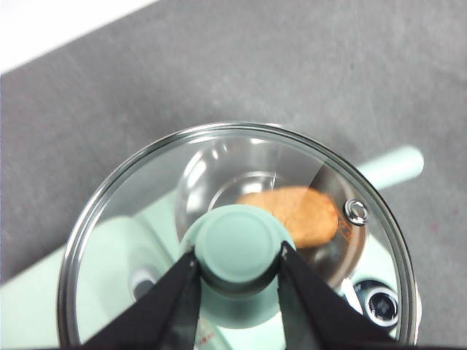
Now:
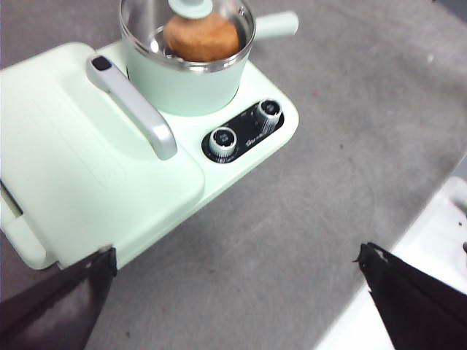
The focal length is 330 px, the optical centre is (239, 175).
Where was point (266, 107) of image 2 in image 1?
[377, 306]
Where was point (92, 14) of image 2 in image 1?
[147, 121]
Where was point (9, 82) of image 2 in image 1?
[38, 291]
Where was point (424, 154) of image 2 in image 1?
out of view
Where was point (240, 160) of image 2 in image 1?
out of view
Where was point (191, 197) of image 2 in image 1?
out of view
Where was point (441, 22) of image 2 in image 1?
out of view
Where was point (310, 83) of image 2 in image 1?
[428, 209]
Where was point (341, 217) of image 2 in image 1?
out of view
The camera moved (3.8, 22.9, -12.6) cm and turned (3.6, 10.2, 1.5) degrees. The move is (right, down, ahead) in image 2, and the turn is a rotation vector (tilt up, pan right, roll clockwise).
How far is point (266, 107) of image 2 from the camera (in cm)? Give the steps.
Match in image 1: (377, 306)
Lens distortion: small
Without the rotation = (377, 306) rotated by (-3.6, -10.2, -1.5) degrees = (318, 320)
Disparity in y = 320 − 107 = 213 px
Pixels from centre = 320 − 175 = 145 px
Depth = (focal length × move down − pixels from centre × move ahead) / disparity = (330 × 22.9 − 145 × (-12.6)) / 213 = (7557 − (-1827)) / 213 = 9384 / 213 = 44.1 cm
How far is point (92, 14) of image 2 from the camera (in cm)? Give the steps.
Match in image 1: (147, 121)
Lens distortion: small
Without the rotation = (147, 121) rotated by (-3.6, -10.2, -1.5) degrees = (79, 143)
Disparity in y = 143 − 14 = 129 px
Pixels from centre = 143 − 175 = -32 px
Depth = (focal length × move down − pixels from centre × move ahead) / disparity = (330 × 22.9 − (-32) × (-12.6)) / 129 = (7557 − 403.2) / 129 = 7153.8 / 129 = 55.5 cm
